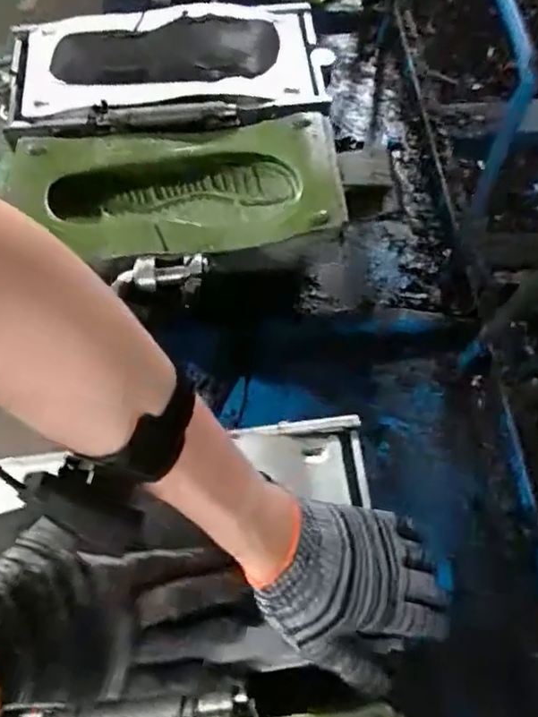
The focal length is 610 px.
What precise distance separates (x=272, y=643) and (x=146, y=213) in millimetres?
460

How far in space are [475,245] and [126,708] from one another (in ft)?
2.21

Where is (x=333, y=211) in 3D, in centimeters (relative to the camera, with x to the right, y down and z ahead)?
(6.9, -15.7, 63.8)

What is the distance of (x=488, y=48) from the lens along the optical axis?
1.56 metres

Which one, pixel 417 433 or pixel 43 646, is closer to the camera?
pixel 43 646

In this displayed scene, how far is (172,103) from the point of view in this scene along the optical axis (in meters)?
0.71

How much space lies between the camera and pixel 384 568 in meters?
0.48

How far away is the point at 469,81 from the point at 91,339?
166.9 centimetres

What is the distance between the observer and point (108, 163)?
2.355ft

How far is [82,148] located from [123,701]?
0.57 metres

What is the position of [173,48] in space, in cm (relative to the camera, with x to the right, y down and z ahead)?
(-12.3, -39.8, 75.6)

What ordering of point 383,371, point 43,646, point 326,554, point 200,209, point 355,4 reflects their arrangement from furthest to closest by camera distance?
1. point 355,4
2. point 383,371
3. point 200,209
4. point 326,554
5. point 43,646

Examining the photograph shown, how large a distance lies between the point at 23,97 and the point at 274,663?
68.0 cm

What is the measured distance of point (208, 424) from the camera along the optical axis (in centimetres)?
39.6

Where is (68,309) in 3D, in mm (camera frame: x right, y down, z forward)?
(-102, -25, 306)

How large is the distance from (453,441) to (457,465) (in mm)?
29

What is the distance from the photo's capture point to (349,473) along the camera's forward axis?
55.1 centimetres

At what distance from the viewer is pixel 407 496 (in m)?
0.70

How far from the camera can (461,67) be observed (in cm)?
166.2

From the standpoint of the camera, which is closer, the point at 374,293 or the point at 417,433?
the point at 417,433

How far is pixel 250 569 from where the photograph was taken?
43.8 centimetres

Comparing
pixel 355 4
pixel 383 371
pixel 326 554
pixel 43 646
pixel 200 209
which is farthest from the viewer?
pixel 355 4

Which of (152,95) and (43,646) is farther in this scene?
(152,95)
